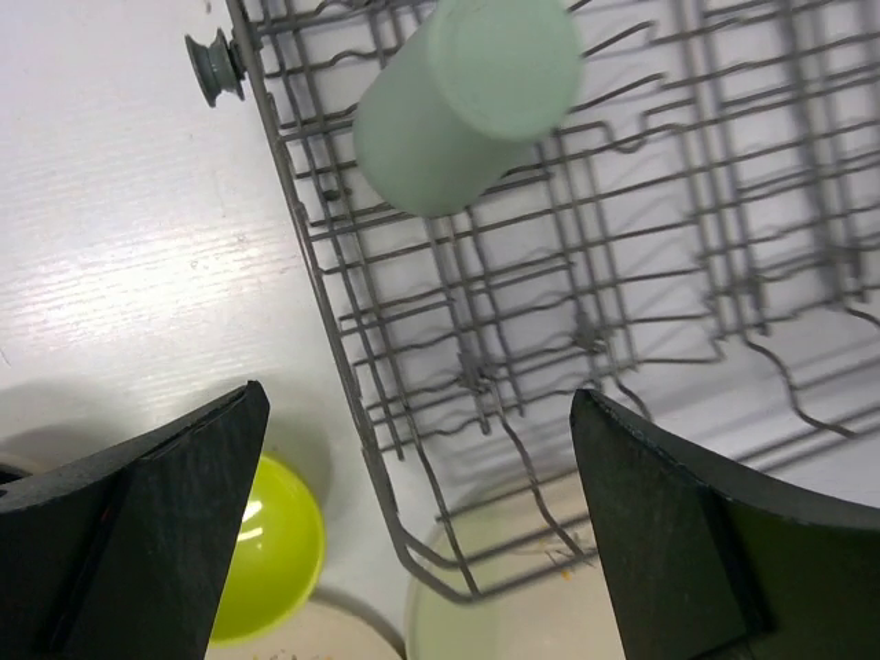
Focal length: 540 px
Operator: does the pale mint-green cup seen at (481,83) fall within 60 millimetres of gripper tips
(yes/no)
Robot: no
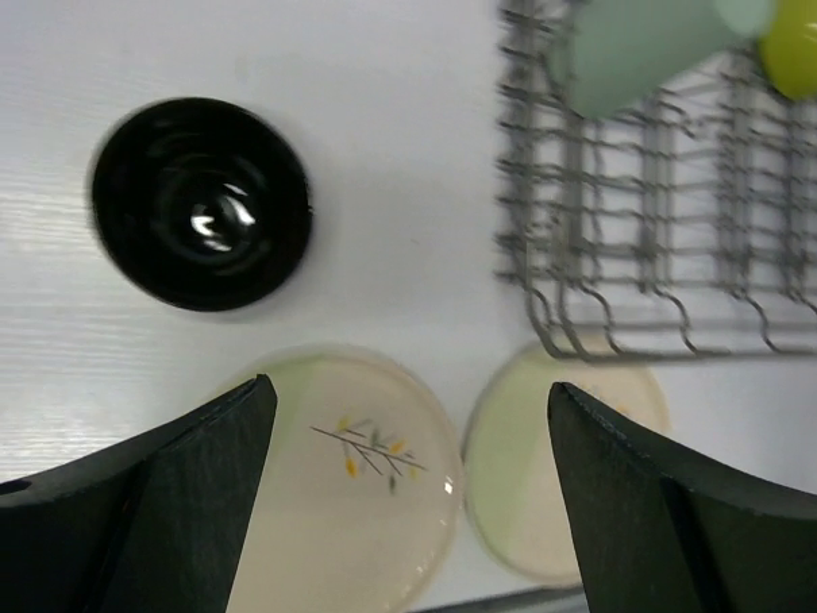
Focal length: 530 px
Operator: does the dish rack seen at (689,226) fall within 200 millimetres of gripper tips
(yes/no)
Robot: no
